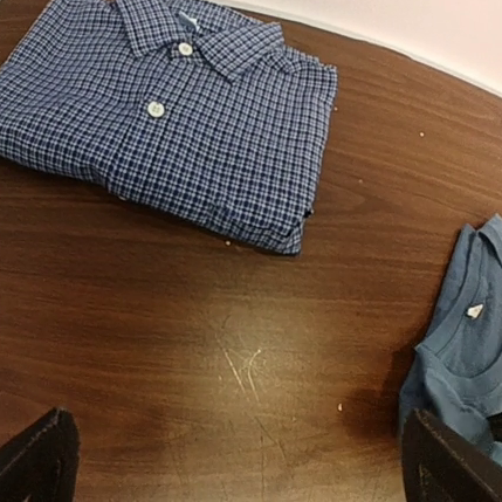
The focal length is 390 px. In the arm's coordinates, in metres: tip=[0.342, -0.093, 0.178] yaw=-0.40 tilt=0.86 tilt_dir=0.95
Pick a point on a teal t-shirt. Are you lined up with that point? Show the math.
Teal t-shirt: at (489, 327)
Spot straight below the gripper: (176, 408)
Offset right in the picture: about 0.282 m
Offset up in the picture: about 0.055 m
Picture right, in the arm's axes = (cos(yaw), sin(yaw)) = (cos(-0.40), sin(-0.40)) = (0.921, -0.389)
Picture up, in the arm's axes = (-sin(yaw), cos(yaw)) = (0.389, 0.921)
Move = offset right * picture right + offset up * picture up = 0.282 * (0.921, -0.389) + 0.055 * (0.389, 0.921) = (0.281, -0.059) m
Goal = tip + move = (0.342, -0.093) + (0.281, -0.059) = (0.623, -0.152) m
Distance to move = sqrt(0.281^2 + (-0.059)^2) = 0.287 m
Lined up (within 0.02 m)? 0.287 >= 0.02, so no
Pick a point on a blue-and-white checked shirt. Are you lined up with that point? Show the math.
Blue-and-white checked shirt: at (162, 116)
Spot straight below the gripper: (176, 408)
Offset right in the picture: about -0.028 m
Offset up in the picture: about 0.204 m
Picture right, in the arm's axes = (cos(yaw), sin(yaw)) = (cos(-0.40), sin(-0.40)) = (0.921, -0.389)
Picture up, in the arm's axes = (-sin(yaw), cos(yaw)) = (0.389, 0.921)
Move = offset right * picture right + offset up * picture up = -0.028 * (0.921, -0.389) + 0.204 * (0.389, 0.921) = (0.054, 0.199) m
Goal = tip + move = (0.342, -0.093) + (0.054, 0.199) = (0.396, 0.106) m
Distance to move = sqrt(0.054^2 + 0.199^2) = 0.206 m
Lined up (within 0.02 m)? 0.206 >= 0.02, so no
